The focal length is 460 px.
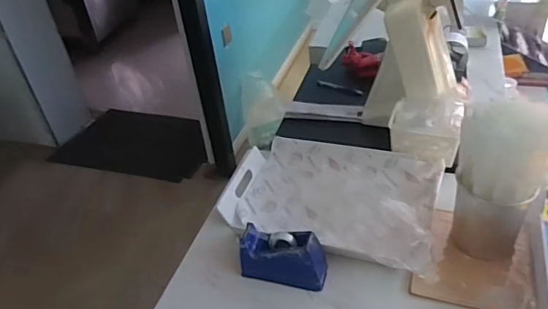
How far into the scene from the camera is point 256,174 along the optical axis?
0.959 m

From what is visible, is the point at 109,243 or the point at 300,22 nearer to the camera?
the point at 109,243

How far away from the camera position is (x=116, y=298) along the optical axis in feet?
7.100

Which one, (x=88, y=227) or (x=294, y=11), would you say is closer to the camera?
(x=88, y=227)

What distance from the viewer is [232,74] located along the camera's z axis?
7.218ft

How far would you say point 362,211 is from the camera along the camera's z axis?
84.5 centimetres

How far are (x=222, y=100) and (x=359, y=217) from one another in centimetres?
143.1

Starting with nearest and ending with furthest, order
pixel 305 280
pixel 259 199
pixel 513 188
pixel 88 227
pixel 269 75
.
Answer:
pixel 513 188, pixel 305 280, pixel 259 199, pixel 88 227, pixel 269 75

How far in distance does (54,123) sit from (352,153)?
185.4 centimetres

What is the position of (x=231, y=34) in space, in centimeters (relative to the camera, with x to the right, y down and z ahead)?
(-20.0, -55.8, 214.9)

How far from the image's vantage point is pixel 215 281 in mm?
769

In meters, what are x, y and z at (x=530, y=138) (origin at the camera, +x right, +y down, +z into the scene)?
(0.333, -0.020, 0.597)

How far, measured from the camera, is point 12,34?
81.97 inches

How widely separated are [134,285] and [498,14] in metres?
1.900

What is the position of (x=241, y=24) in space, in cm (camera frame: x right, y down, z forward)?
(-15.6, -62.4, 221.2)

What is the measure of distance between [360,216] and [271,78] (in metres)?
1.848

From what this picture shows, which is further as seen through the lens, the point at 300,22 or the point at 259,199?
the point at 300,22

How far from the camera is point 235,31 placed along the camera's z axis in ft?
7.120

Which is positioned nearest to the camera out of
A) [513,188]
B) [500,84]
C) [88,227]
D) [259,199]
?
[513,188]

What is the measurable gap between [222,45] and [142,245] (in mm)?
1039

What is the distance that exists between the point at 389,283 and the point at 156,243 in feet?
5.696

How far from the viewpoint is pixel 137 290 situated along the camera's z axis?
2211mm

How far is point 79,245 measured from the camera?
85.07 inches
